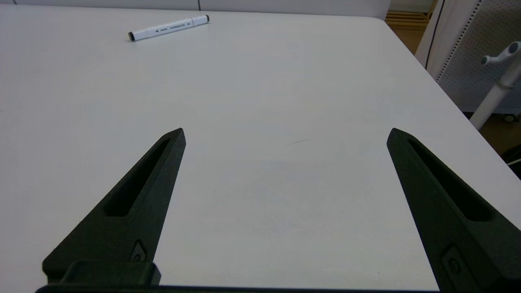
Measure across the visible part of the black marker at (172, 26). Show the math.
True span: about 16.7 cm
Edges: (130, 37), (208, 18)
Span in the image = sqrt((208 - 130)^2 + (37 - 18)^2) = 80 px
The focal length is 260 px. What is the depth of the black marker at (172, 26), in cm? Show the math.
Distance = focal length * true span / span in the image = 260 * 16.7 / 80 = 54.3 cm
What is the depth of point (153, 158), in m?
0.10
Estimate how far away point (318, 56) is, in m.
0.49
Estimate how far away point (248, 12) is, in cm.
63.5
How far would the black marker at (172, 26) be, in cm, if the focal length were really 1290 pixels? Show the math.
Distance = focal length * true span / span in the image = 1290 * 16.7 / 80 = 269.3 cm
